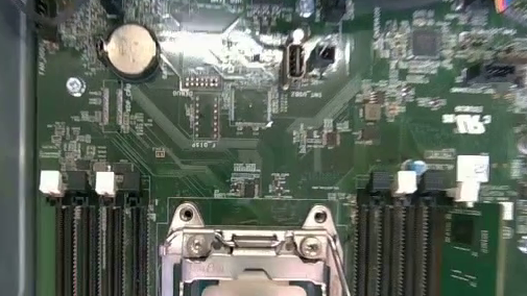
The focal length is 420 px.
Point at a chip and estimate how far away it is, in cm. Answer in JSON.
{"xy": [425, 38], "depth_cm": 17.5}
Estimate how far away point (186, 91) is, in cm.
17.2
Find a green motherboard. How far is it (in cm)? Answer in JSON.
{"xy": [421, 123], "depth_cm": 17.5}
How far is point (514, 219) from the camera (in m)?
0.178
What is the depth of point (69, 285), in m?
0.170
